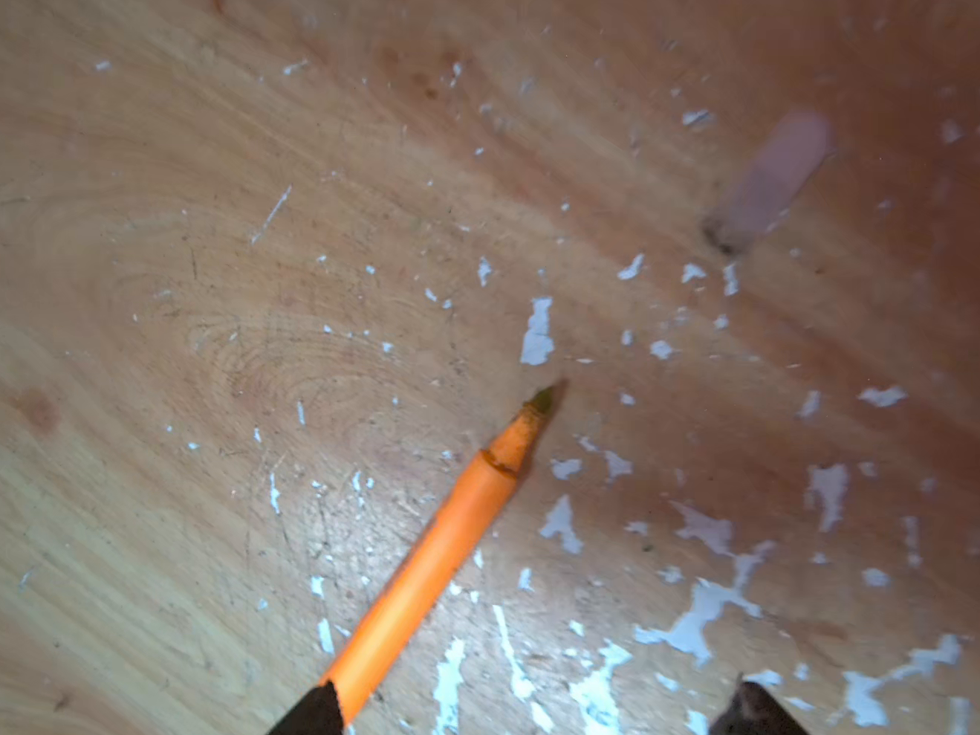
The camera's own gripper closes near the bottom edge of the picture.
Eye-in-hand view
Q: how much distance between gripper fingers and the orange pen
A: About 0.062m.
